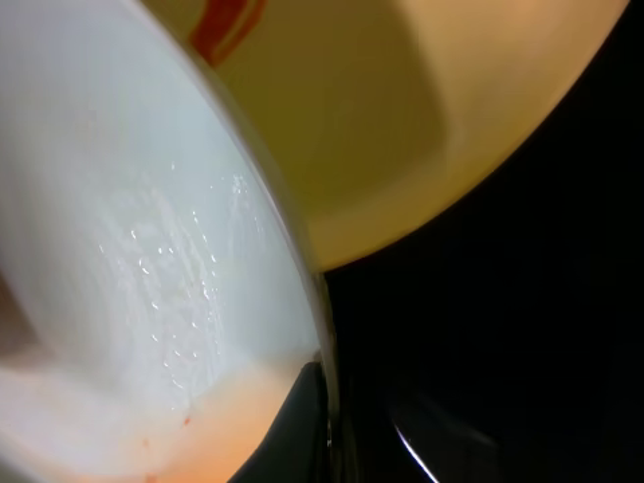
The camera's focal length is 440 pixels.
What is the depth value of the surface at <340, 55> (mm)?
104 mm
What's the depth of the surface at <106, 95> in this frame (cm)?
9.6 cm
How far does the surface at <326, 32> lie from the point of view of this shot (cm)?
10.4 cm
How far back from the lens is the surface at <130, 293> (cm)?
10.7 cm
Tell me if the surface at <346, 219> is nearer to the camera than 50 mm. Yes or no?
no
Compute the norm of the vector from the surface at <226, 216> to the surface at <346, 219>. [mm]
29 mm
